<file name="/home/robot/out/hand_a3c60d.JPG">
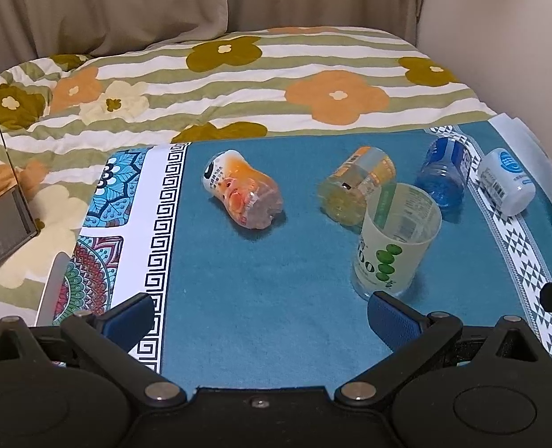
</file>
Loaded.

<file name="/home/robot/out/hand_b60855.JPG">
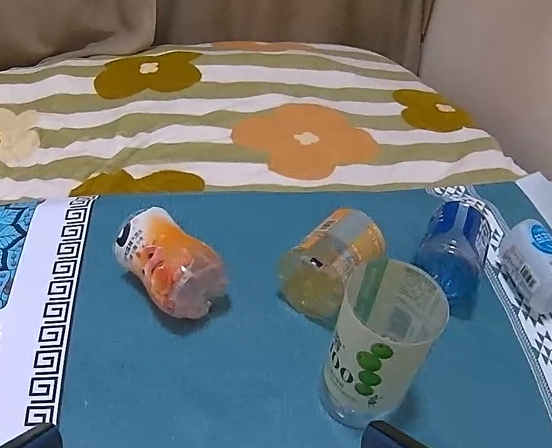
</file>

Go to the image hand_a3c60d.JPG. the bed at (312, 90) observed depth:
0.896 metres.
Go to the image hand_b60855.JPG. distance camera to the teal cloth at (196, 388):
0.317 metres.
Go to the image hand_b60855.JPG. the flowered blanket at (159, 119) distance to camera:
0.962 metres.
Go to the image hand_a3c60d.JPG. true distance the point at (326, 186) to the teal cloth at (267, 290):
0.126 metres.
